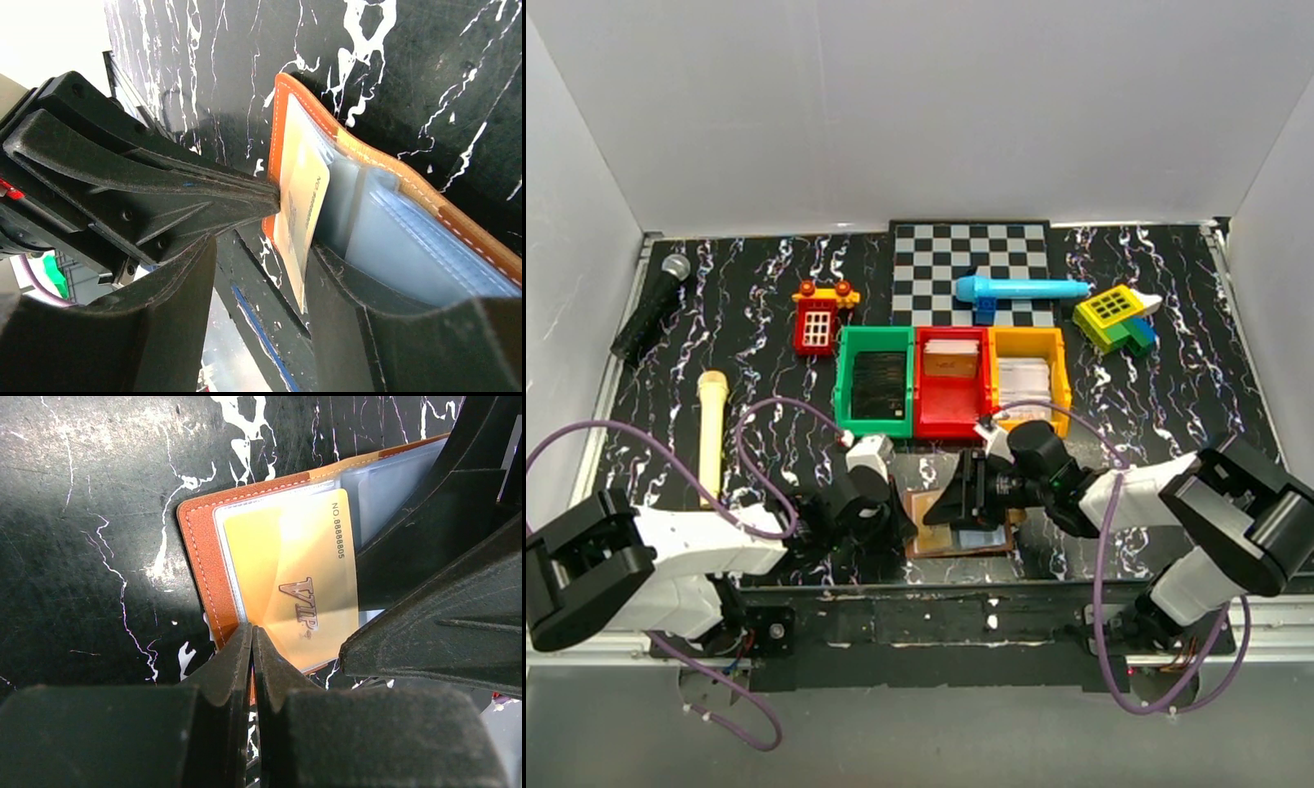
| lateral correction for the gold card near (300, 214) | right |
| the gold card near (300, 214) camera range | 13.6 cm |
